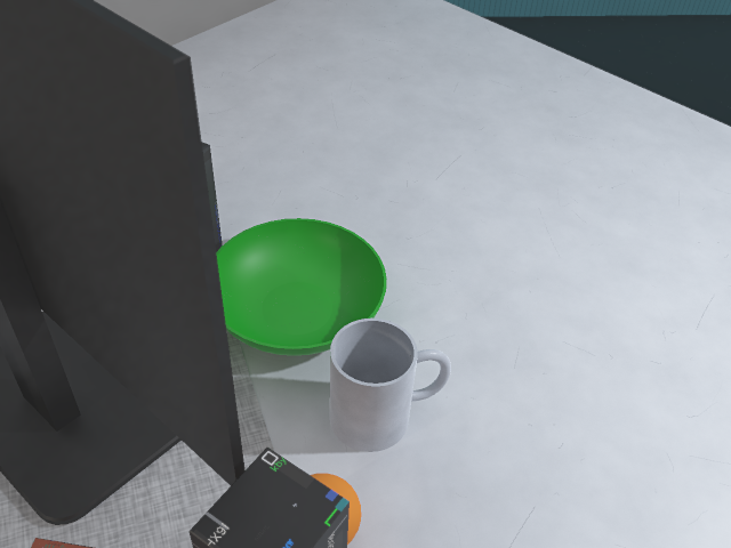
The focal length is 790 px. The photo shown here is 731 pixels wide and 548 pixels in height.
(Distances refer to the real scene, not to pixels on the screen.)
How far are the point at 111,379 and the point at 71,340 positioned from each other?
0.223 feet

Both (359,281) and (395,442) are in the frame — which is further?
(359,281)

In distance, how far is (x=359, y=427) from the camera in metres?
0.692

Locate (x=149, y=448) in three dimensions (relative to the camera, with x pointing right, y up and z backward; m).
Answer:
(-0.192, -0.155, -0.699)

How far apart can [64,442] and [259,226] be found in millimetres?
296

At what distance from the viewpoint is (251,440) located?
720 millimetres

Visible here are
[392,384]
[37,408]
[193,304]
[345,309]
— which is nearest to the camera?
[193,304]

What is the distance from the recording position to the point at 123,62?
0.318 metres

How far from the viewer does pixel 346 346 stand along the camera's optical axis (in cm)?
70.8

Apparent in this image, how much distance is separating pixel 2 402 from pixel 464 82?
765 millimetres

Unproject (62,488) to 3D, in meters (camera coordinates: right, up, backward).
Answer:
(-0.258, -0.182, -0.668)

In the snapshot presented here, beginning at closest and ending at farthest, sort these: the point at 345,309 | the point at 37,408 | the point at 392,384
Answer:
the point at 392,384 < the point at 37,408 < the point at 345,309

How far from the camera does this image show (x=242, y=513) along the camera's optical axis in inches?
18.20

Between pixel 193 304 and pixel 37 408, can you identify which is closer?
pixel 193 304

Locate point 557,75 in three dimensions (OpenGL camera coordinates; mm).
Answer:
(291, 299, -1189)

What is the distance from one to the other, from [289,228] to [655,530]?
46.9 centimetres

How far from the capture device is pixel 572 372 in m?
0.791

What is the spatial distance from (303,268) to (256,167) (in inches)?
7.92

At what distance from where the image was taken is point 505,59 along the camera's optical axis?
1.216 meters

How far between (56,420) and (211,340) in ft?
1.184

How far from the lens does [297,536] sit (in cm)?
45.4

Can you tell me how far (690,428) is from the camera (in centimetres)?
74.9
